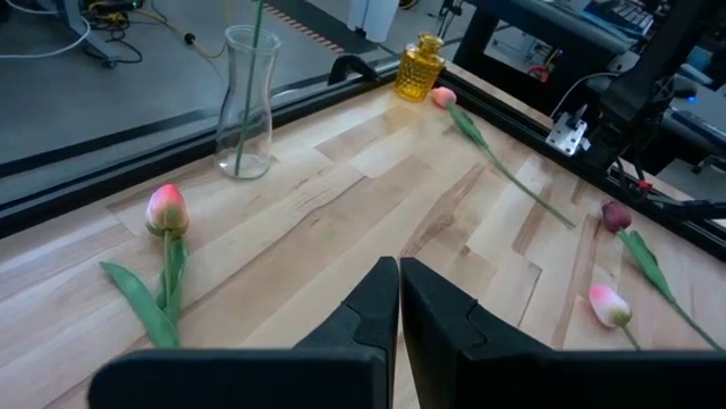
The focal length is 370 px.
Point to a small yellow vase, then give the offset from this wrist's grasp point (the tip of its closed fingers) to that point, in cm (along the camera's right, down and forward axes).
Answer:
[420, 68], offset (7.8, -24.7, 49.3)

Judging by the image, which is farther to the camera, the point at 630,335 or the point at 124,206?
the point at 630,335

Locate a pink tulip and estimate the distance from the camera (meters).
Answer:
(167, 209), 0.298 meters

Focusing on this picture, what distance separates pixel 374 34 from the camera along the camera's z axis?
10.494ft

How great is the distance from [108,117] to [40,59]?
0.55m

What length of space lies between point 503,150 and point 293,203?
1.263 ft

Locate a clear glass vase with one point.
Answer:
(245, 105)

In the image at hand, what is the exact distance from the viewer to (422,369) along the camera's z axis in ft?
0.26

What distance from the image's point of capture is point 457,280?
1.237 ft

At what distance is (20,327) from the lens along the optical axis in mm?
237

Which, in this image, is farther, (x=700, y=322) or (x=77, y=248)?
(x=700, y=322)

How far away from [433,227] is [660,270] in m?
0.31

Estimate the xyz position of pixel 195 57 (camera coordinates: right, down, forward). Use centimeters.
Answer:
(-102.0, -89.8, 217.9)

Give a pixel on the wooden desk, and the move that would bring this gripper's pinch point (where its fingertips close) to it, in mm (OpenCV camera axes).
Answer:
(374, 194), offset (0, -34, 323)

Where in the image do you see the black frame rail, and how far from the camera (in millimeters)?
(653,209), 581 millimeters

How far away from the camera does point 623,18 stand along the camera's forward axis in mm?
872

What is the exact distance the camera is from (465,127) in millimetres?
604

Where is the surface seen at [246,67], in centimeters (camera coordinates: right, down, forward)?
(-10.2, -11.9, 31.2)

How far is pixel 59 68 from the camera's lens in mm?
1749

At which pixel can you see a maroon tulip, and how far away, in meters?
(615,216), 0.520 meters

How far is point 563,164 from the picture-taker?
62.7 cm

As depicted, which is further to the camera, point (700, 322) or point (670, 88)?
point (670, 88)

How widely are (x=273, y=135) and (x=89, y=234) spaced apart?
22.5 centimetres
